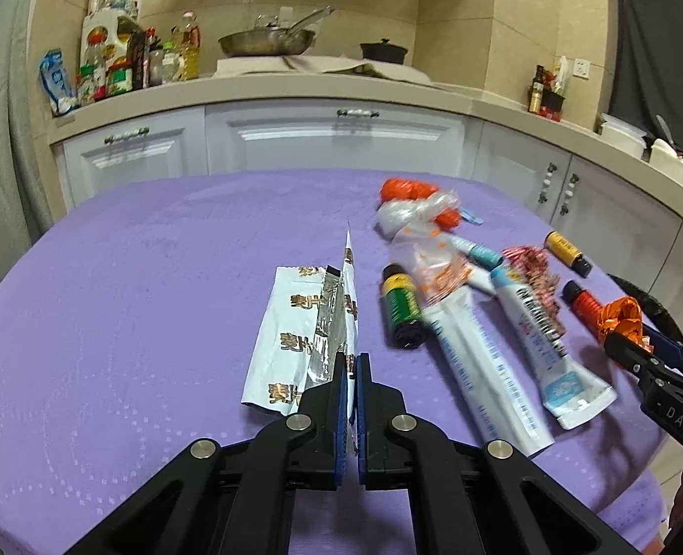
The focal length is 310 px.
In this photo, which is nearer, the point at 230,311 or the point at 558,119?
the point at 230,311

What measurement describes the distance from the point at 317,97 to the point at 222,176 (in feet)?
1.292

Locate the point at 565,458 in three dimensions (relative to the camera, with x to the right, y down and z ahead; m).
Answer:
(0.128, 0.104, 0.117)

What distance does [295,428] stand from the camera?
0.245 ft

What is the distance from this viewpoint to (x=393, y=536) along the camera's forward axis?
0.310 feet

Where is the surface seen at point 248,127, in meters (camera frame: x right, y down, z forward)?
(-0.230, -0.370, 0.667)

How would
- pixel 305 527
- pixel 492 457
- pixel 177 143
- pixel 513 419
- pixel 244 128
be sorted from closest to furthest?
pixel 492 457 < pixel 305 527 < pixel 513 419 < pixel 177 143 < pixel 244 128

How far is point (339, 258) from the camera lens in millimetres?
268

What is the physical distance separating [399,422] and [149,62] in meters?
0.897

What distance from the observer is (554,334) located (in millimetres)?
158

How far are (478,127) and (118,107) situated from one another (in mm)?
1026

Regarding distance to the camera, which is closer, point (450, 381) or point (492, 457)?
point (492, 457)

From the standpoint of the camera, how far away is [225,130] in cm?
64.6

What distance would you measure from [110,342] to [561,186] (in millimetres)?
906

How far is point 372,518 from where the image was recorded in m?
0.102

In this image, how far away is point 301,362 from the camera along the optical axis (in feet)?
0.417

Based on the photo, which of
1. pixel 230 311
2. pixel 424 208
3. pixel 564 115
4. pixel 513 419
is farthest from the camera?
pixel 564 115

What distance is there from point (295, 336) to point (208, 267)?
5.92 inches

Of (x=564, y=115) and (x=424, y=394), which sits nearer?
(x=424, y=394)

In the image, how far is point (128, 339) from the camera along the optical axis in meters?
0.172

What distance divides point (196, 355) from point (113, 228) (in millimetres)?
258

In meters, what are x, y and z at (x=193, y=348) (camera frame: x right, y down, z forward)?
(-0.094, 0.044, 0.174)

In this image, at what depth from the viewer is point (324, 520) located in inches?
3.96
